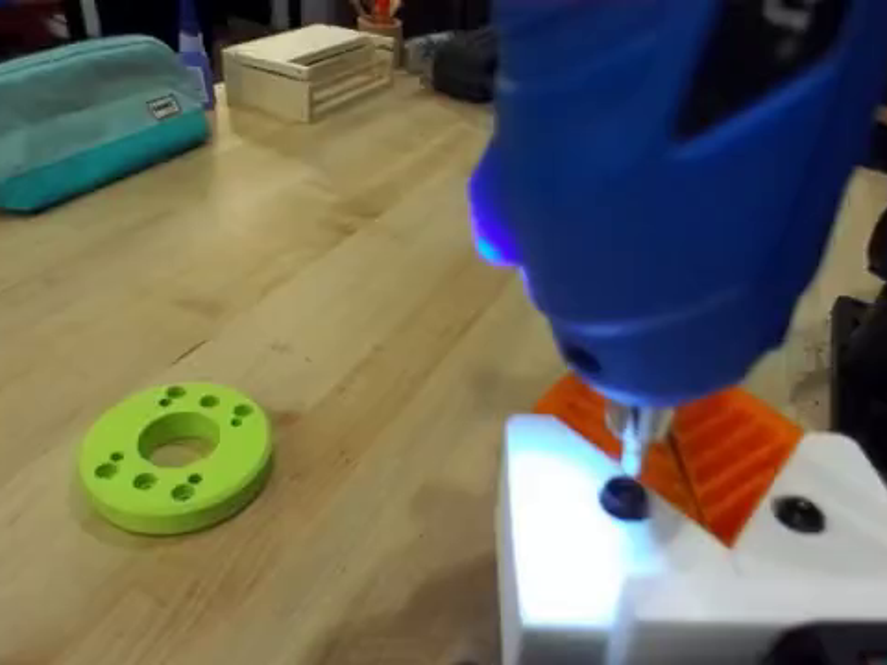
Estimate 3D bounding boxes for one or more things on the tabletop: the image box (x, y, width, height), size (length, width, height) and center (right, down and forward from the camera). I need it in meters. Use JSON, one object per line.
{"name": "lime green plastic ring", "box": [78, 382, 194, 152], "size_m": [0.086, 0.082, 0.021], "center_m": [-0.132, 0.065, 0.345]}

